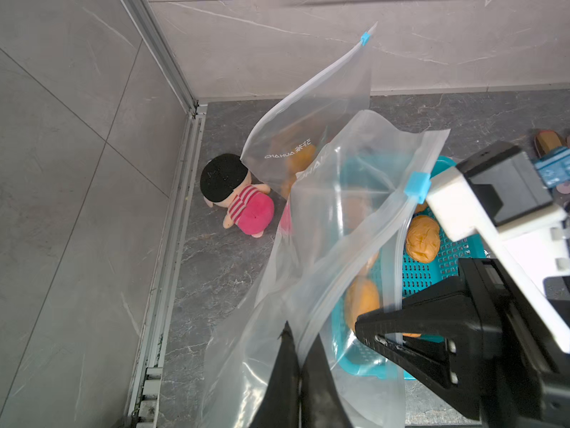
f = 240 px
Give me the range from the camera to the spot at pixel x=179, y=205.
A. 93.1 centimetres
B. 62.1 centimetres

B. 62.1 centimetres

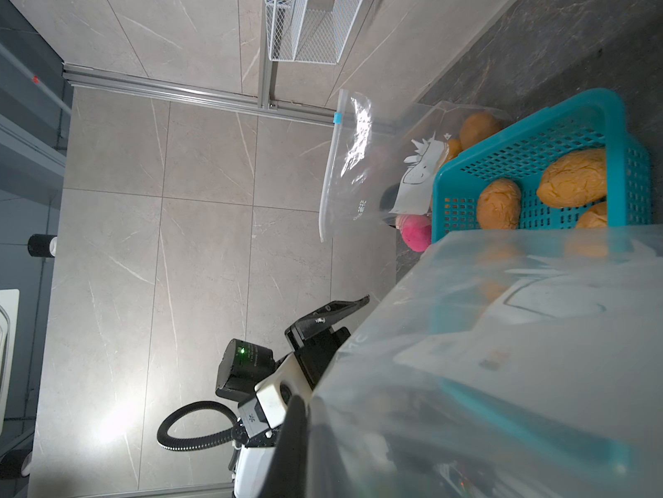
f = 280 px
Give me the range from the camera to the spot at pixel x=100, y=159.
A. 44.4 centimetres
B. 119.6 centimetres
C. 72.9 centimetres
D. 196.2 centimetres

C. 72.9 centimetres

